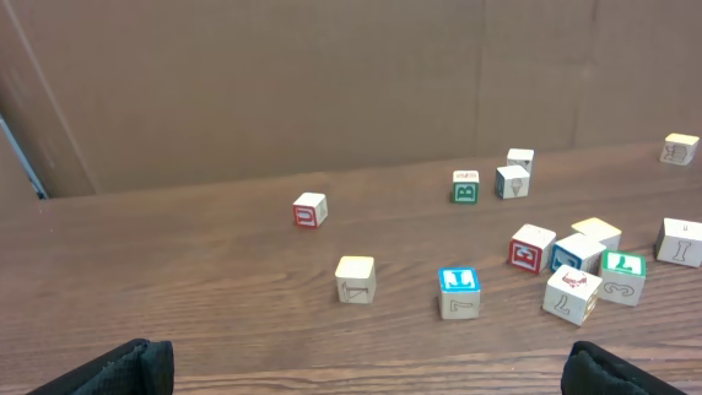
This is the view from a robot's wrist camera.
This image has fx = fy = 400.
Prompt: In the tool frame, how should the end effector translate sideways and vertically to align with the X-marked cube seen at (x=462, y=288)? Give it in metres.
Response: 0.086 to the right and 0.112 down

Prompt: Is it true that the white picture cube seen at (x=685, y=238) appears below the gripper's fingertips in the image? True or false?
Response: false

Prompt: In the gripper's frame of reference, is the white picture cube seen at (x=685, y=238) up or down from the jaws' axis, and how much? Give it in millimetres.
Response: 90 down

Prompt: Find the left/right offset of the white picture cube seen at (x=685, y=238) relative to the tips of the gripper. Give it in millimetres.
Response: 286 to the right

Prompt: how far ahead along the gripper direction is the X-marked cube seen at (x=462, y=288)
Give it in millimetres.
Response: 186

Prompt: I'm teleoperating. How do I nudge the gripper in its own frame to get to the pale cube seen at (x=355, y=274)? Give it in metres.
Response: 0.003 to the right, 0.118 down and 0.216 forward

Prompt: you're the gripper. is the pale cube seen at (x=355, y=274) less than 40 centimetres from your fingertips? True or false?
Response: true

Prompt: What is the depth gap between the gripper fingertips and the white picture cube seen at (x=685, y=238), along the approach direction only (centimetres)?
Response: 22.8

